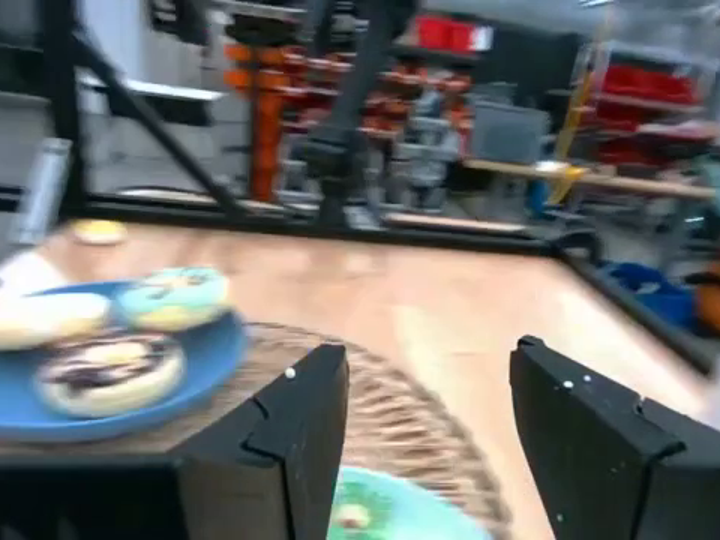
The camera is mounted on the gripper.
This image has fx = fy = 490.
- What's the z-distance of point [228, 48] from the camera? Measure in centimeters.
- From the lens, point [228, 48] is about 244cm away.
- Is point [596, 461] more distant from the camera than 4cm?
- Yes
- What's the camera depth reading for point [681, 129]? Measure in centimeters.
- Relative to the camera, point [681, 129] sits at a depth of 337cm.
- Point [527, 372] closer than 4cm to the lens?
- No
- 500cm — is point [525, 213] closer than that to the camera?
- Yes
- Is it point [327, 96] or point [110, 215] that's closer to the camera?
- The nearer to the camera, of point [327, 96] and point [110, 215], is point [110, 215].
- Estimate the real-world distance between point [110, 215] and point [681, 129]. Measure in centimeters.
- In the real scene, point [110, 215] and point [681, 129] are separated by 389cm, point to point.
